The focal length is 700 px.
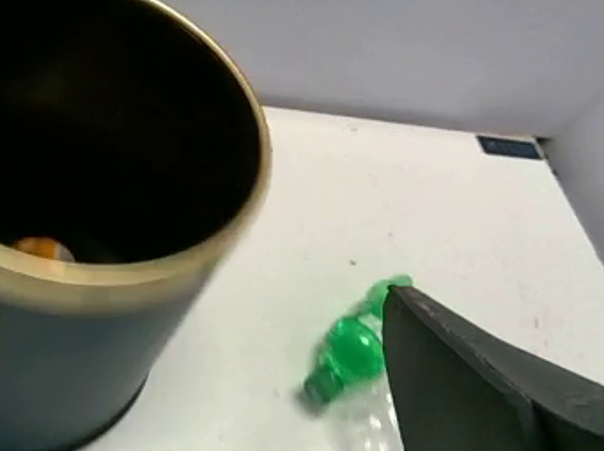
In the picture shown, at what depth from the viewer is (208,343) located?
618 mm

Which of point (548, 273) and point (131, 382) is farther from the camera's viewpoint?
point (548, 273)

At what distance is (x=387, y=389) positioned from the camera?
2.224 feet

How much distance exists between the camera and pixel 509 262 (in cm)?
86.9

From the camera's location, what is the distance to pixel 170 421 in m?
0.560

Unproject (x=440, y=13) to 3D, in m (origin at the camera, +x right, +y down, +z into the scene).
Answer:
(0.151, -0.236, 0.796)

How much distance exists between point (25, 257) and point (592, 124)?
3.039 ft

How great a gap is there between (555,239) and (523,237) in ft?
0.178

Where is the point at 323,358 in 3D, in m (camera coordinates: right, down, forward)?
(0.018, 0.119, 0.630)

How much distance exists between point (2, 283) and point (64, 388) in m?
0.121

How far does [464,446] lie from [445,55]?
803 millimetres

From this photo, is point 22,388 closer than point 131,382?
Yes

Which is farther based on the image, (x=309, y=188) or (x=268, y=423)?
(x=309, y=188)

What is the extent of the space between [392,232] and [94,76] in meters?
0.439

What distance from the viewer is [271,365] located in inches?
24.98

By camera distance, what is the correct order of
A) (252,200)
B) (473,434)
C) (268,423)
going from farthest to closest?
1. (268,423)
2. (252,200)
3. (473,434)

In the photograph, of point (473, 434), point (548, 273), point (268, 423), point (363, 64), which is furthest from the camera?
point (548, 273)

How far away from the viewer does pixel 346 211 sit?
79.5cm

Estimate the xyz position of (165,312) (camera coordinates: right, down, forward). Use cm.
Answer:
(-7.2, 4.6, 36.3)

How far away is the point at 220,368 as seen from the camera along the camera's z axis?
23.99 inches

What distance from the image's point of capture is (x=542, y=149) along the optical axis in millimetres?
1101

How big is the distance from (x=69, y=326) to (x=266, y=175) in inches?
5.36

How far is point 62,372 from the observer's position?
0.373 metres
